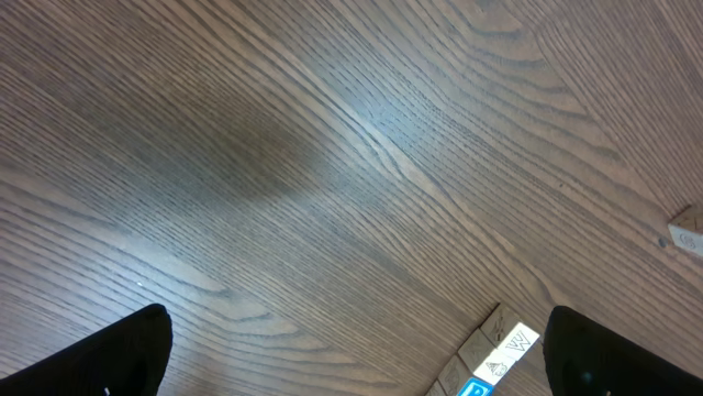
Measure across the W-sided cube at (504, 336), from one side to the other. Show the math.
True span ~ 3.1 cm
Edges: (495, 347), (520, 320)
Span in pixels = sqrt((520 - 495)**2 + (347 - 320)**2) = 37 px
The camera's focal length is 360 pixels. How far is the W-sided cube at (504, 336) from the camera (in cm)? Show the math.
Distance = focal length * true span / span in pixels = 360 * 3.1 / 37 = 30.2 cm
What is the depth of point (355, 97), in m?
0.247
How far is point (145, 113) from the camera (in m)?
0.223
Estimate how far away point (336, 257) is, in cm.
27.9
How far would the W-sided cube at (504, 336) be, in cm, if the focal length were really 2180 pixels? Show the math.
Distance = focal length * true span / span in pixels = 2180 * 3.1 / 37 = 182.6 cm
